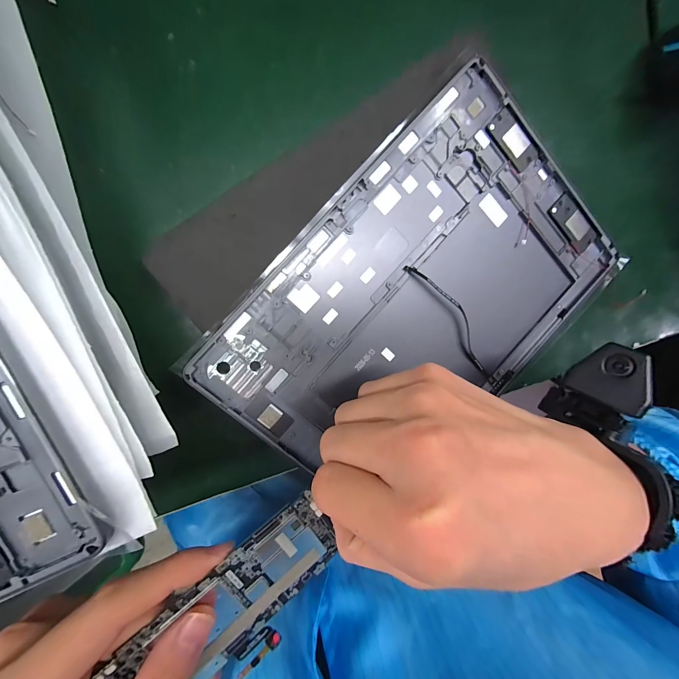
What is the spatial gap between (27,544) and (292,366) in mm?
130

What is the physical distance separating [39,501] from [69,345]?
6.0 centimetres

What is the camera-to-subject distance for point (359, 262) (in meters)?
0.189

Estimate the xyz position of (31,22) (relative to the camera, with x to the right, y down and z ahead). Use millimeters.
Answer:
(-165, -169, 163)

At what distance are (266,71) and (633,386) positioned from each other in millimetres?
268

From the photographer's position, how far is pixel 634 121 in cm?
23.7

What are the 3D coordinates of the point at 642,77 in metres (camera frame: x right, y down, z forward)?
(0.222, -0.192, 0.224)

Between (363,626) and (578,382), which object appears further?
(363,626)

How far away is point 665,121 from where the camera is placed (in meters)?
0.236

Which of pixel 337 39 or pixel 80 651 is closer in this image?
pixel 80 651

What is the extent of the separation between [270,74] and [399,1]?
0.334 ft

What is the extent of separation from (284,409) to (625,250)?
30.0 cm

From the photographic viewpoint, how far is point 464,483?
3.79 inches

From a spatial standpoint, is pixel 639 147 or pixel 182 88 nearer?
pixel 182 88

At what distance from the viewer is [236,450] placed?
21.7 cm

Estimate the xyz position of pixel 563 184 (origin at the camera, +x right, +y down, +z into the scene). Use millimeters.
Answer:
(150, -104, 204)

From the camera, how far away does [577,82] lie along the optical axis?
9.02 inches

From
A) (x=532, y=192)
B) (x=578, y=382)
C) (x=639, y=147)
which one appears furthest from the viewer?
(x=639, y=147)

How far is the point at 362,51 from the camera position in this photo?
19.9 cm

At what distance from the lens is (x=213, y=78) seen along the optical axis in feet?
0.598

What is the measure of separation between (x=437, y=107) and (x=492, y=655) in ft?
0.996

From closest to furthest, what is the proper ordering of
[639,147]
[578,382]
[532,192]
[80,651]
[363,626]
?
[80,651], [578,382], [363,626], [532,192], [639,147]

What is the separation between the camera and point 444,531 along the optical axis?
88 mm
